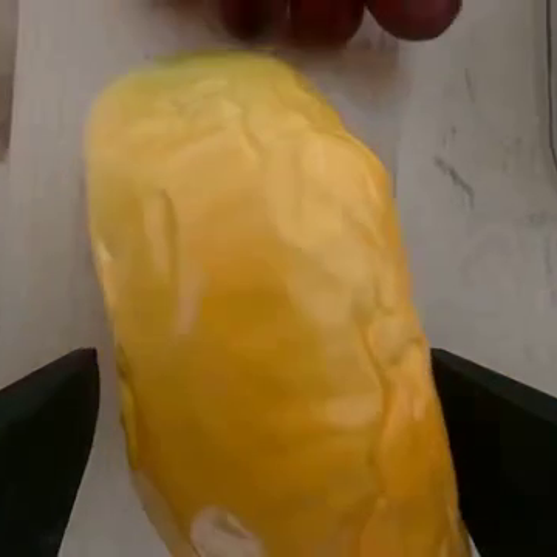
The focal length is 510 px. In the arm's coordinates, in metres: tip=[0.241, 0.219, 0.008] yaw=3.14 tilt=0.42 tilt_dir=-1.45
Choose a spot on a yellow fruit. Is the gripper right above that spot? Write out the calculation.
Yellow fruit: at (266, 294)
Spot straight below the gripper: (254, 366)
Offset right in the image ≈ 0.000 m
Offset up in the image ≈ 0.014 m
Image right, in the arm's axes = (cos(yaw), sin(yaw)) = (cos(3.14), sin(3.14)) = (-1.000, 0.002)
Image up, in the arm's axes = (-sin(yaw), cos(yaw)) = (-0.002, -1.000)
Move = offset right × image right + offset up × image up = 0.000 × (-1.000, 0.002) + 0.014 × (-0.002, -1.000) = (0.000, -0.014) m
Target = tip + move = (0.241, 0.219) + (0.000, -0.014) = (0.241, 0.205) m
Distance to move = √(0.000² + (-0.014)²) = 0.014 m
Lined up (within 0.02 m)? 0.014 < 0.02, so yes
